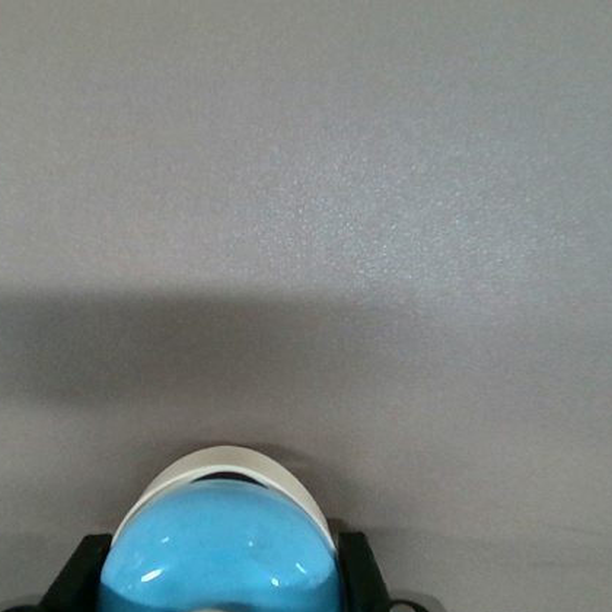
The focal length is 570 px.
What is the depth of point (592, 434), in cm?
15.6
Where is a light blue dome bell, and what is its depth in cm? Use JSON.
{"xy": [220, 590], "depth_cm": 12.1}
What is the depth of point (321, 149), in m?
0.149
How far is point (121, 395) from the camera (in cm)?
15.8
